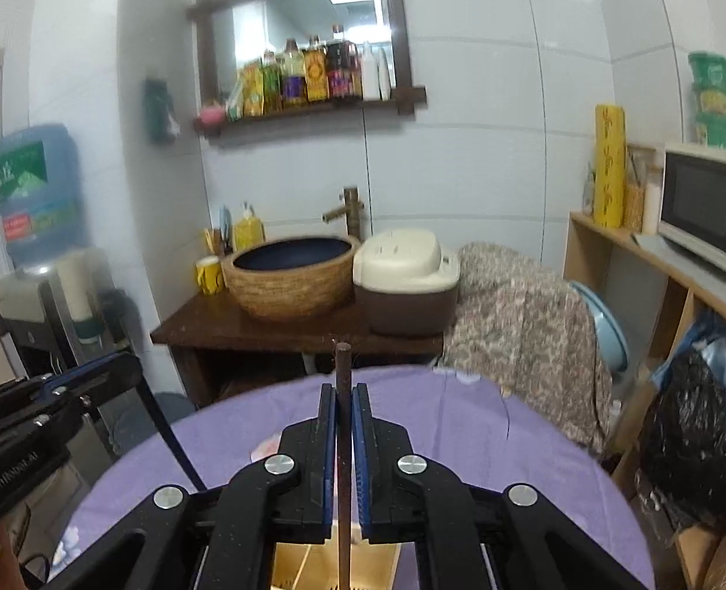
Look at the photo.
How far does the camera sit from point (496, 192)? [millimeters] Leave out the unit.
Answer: 1068
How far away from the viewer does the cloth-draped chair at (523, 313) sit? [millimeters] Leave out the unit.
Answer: 713
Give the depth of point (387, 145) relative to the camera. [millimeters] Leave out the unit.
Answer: 1054
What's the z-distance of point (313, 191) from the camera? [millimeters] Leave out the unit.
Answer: 1138
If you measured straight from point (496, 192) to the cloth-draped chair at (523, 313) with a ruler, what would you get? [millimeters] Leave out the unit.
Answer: 517
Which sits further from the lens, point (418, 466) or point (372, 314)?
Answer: point (372, 314)
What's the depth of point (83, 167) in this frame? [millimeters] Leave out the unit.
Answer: 757
